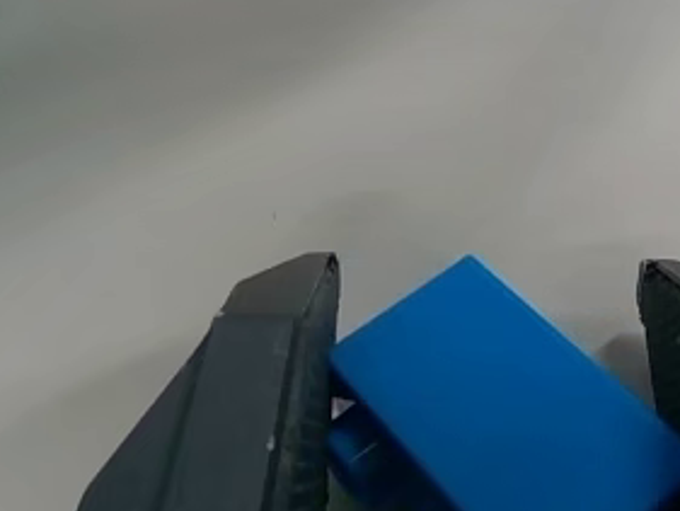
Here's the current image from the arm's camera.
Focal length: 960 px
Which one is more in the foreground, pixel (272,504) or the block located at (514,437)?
Pixel (272,504) is closer.
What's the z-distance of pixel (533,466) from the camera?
The depth is 84 mm.
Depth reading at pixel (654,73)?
Maybe 134 mm.
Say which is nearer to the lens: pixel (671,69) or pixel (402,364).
Looks like pixel (402,364).
